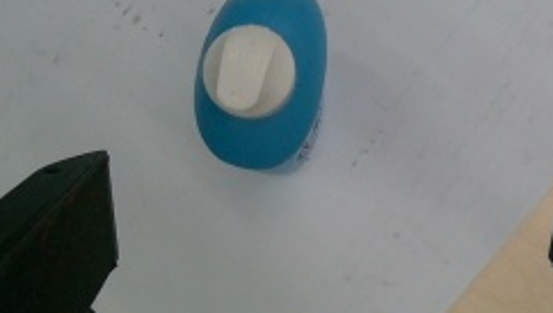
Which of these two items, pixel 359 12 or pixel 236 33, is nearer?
pixel 236 33

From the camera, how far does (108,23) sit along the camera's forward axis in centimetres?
37.5

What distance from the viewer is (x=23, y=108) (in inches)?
14.92

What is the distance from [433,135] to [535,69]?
0.287 ft

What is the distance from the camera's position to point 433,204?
0.352m

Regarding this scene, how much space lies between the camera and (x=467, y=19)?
13.93 inches

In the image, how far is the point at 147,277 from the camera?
36.8 cm

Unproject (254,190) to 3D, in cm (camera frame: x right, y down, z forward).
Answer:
(-1.6, 2.5, 36.3)

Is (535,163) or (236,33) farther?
(535,163)

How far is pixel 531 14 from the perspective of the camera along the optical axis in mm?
350

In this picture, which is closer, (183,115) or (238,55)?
(238,55)

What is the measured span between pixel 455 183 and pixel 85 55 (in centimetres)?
28.9

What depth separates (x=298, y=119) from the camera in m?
0.197

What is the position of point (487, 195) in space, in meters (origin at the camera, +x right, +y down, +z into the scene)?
(0.150, 0.027, 0.349)

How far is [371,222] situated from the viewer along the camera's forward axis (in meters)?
0.356

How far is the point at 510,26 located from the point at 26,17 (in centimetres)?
36.3

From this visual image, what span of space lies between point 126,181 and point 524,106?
29.4 centimetres

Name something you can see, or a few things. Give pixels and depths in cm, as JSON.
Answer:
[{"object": "bottle", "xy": [259, 76], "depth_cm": 16.5}]
